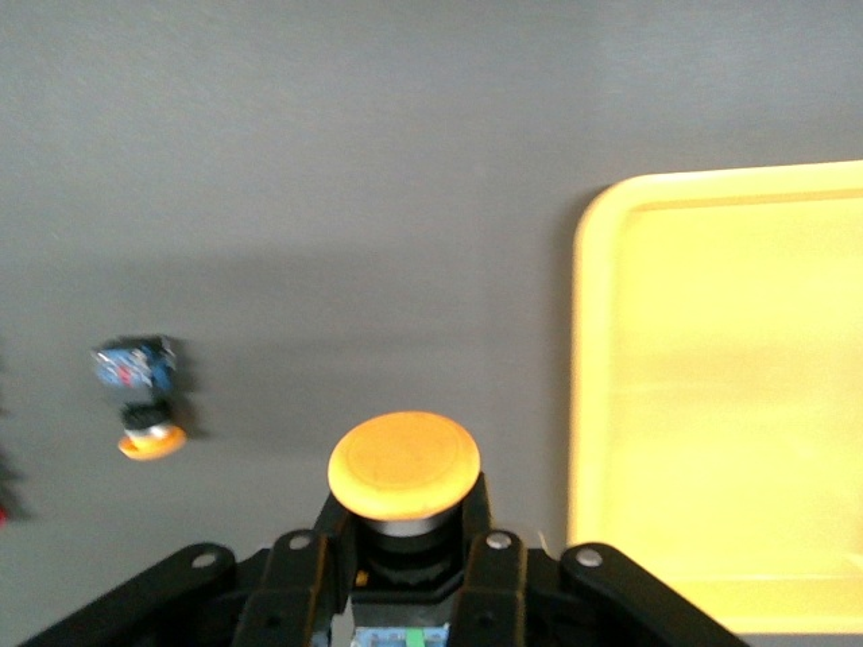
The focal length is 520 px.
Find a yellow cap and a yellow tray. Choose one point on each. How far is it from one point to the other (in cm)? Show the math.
Yellow cap: pixel (402, 465), depth ≈ 12.9 cm
Yellow tray: pixel (718, 457), depth ≈ 36.0 cm
Difference in the image plane ≈ 21.3 cm
Depth difference = 36.0 - 12.9 = 23.1 cm
Straight-line distance = sqrt(difference in the image plane^2 + depth difference^2) = sqrt(21.3^2 + 23.1^2) = 31.4 cm
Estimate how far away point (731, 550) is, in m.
0.389
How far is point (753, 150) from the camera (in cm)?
29.1
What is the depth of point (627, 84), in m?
0.284
